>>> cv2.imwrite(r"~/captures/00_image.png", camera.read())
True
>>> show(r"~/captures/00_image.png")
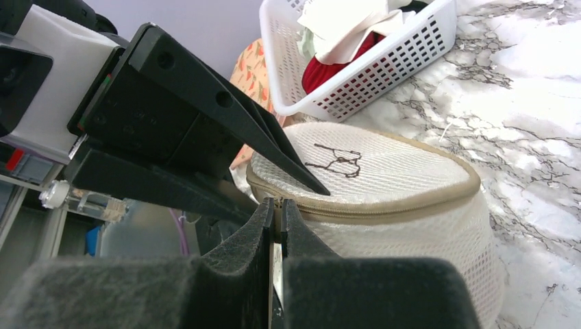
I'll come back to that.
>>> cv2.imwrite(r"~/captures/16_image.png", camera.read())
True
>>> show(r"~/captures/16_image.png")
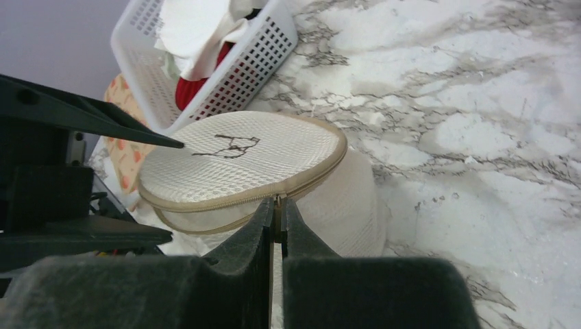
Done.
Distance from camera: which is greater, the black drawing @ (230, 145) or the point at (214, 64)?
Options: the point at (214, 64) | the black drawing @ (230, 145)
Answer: the point at (214, 64)
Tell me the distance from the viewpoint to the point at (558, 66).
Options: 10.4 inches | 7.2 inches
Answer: 10.4 inches
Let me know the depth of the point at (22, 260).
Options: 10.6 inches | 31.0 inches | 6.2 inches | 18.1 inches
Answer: 6.2 inches
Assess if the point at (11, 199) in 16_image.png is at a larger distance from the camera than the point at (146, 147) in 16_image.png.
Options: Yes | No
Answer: No
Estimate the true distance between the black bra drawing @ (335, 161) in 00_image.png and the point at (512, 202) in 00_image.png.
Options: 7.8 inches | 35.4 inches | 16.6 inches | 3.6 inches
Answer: 7.8 inches
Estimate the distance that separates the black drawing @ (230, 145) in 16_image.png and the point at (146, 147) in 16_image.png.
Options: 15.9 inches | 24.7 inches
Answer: 15.9 inches
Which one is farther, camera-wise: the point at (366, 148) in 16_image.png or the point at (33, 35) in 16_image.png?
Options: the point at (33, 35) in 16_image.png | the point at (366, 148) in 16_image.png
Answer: the point at (33, 35) in 16_image.png
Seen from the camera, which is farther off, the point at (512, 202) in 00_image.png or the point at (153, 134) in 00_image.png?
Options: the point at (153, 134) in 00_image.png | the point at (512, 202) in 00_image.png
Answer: the point at (512, 202) in 00_image.png
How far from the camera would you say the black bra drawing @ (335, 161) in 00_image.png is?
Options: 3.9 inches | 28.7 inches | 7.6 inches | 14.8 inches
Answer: 7.6 inches
